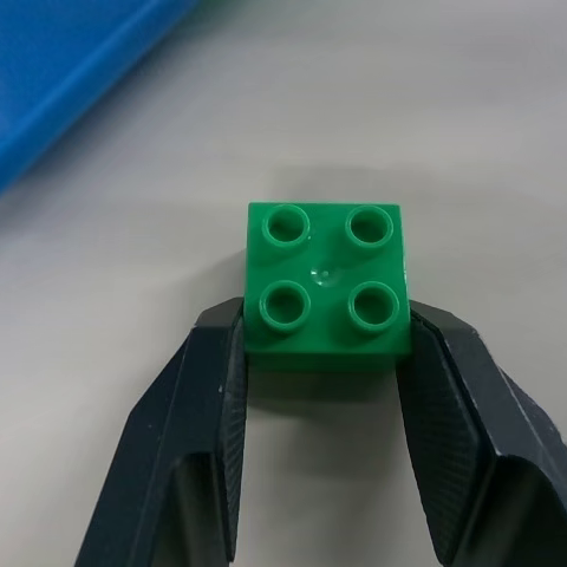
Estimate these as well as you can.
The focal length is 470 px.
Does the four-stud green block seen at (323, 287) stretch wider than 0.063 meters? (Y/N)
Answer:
N
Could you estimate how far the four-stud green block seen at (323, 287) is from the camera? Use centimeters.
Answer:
9 centimeters
